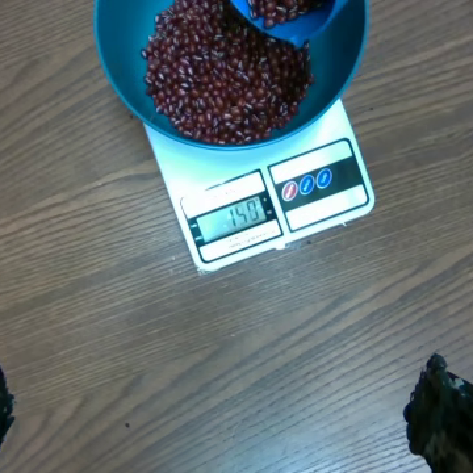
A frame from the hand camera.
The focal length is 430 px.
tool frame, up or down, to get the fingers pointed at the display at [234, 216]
down
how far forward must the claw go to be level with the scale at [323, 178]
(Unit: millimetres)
253 millimetres
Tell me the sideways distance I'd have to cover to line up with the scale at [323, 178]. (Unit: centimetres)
right: 8.3 centimetres
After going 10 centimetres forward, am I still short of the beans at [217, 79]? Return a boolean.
true
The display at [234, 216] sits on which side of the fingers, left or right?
right
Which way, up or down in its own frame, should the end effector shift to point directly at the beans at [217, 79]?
up
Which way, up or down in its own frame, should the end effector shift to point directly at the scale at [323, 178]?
down
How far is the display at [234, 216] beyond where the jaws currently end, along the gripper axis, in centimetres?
24.1 centimetres
